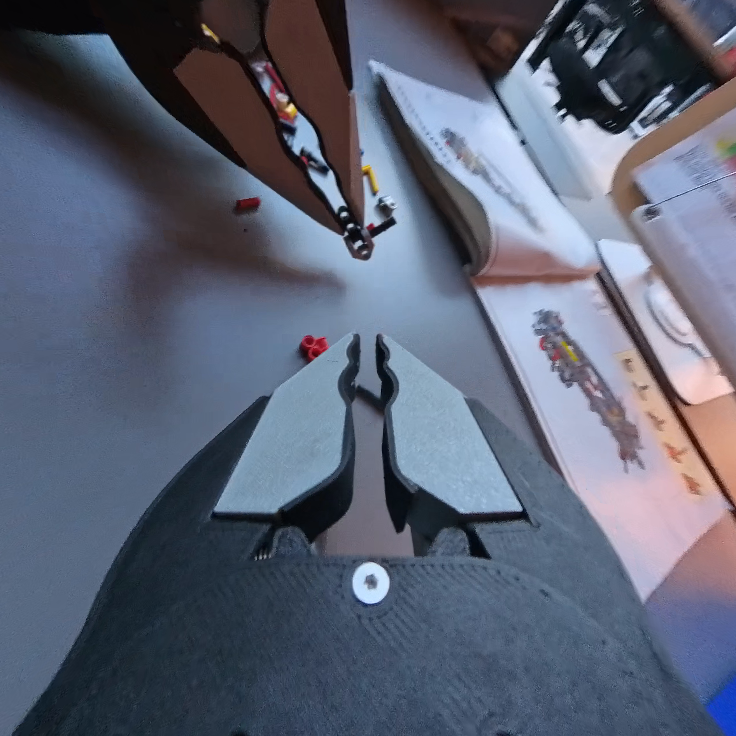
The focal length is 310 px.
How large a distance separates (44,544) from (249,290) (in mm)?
136

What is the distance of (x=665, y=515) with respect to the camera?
0.839 feet

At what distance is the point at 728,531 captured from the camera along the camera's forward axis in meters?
0.291

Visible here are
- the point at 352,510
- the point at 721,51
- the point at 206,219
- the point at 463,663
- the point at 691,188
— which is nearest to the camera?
the point at 463,663

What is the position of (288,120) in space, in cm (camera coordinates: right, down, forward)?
(-6.3, -19.4, 24.5)

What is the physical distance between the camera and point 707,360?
408 mm

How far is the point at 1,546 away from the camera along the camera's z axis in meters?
0.108

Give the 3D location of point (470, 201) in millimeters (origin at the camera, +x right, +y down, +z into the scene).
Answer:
(83, -136, 254)

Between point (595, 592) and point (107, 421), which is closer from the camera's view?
point (595, 592)

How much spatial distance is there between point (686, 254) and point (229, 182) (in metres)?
0.391

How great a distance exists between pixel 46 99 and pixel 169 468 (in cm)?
21.5

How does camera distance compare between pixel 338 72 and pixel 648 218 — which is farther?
pixel 648 218

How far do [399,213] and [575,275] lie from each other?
21.8 cm

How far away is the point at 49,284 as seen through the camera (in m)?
0.141

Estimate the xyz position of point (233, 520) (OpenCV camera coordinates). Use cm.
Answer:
(-2.7, 3.1, 6.3)

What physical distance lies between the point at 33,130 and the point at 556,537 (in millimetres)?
282

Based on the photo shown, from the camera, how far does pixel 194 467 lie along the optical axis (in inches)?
2.88

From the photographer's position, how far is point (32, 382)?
127mm

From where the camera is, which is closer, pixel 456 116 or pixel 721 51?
pixel 456 116

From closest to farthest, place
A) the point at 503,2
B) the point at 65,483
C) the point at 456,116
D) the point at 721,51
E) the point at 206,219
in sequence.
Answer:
the point at 65,483 < the point at 206,219 < the point at 456,116 < the point at 503,2 < the point at 721,51

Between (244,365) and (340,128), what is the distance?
127 millimetres

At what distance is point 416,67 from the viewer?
37.8 cm

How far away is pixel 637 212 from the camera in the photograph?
0.308 m
